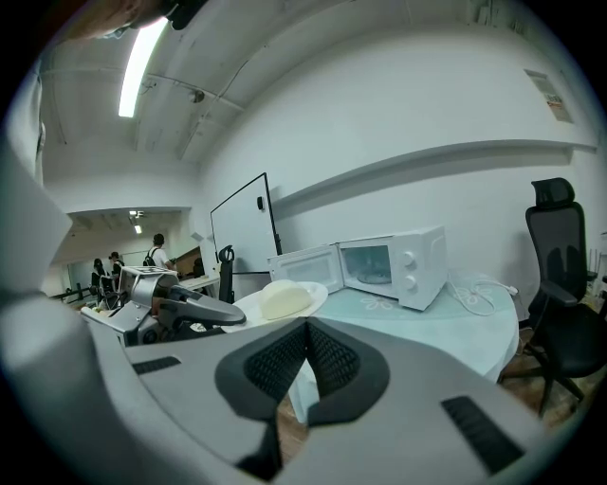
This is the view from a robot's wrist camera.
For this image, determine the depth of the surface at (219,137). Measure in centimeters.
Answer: 192.8
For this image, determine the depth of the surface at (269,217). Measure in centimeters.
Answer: 118.2
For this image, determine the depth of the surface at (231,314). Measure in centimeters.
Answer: 15.5
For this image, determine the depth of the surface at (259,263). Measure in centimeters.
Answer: 131.4
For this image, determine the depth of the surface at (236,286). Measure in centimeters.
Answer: 205.8
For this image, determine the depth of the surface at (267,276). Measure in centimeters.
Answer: 160.7
